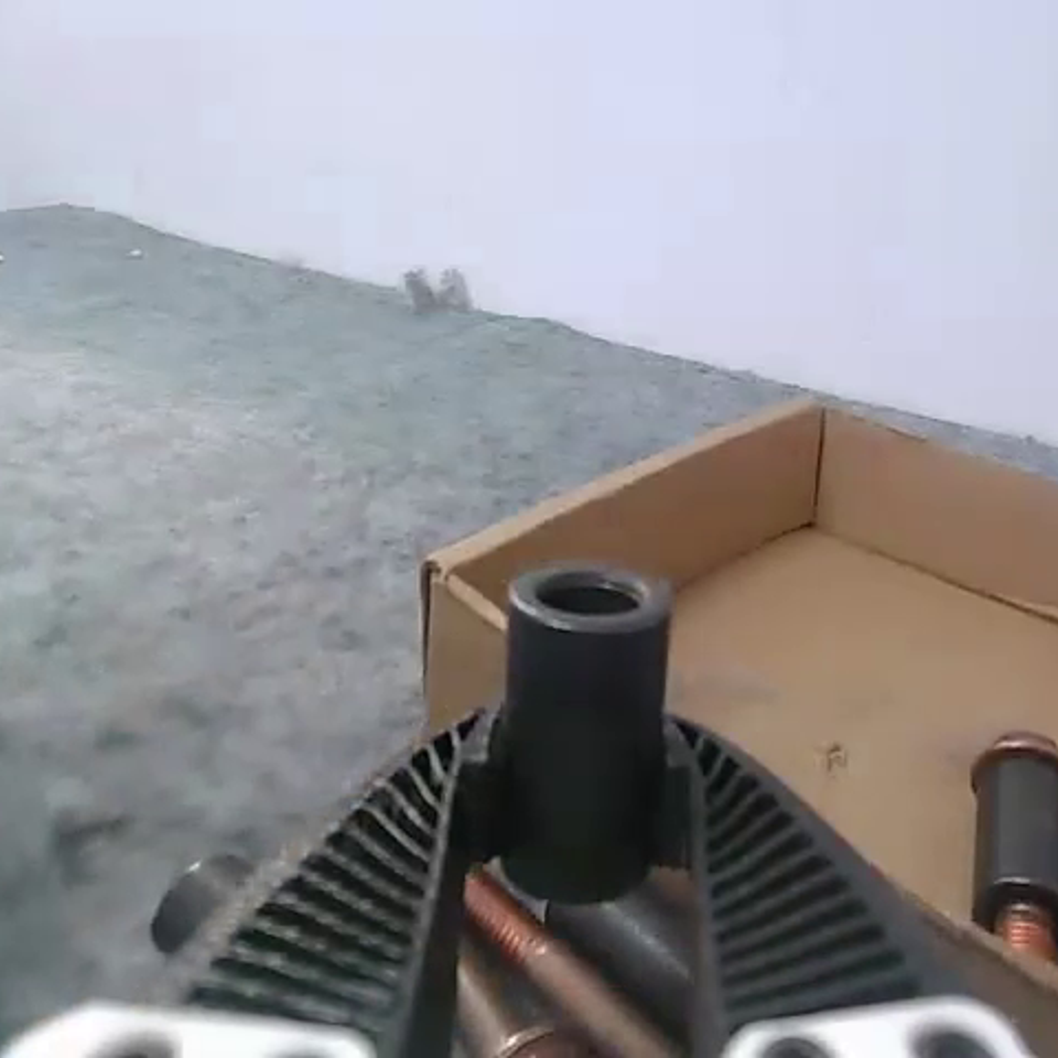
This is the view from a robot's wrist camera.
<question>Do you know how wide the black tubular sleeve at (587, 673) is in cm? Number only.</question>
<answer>1.8</answer>
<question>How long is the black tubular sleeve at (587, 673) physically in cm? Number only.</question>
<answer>3.8</answer>
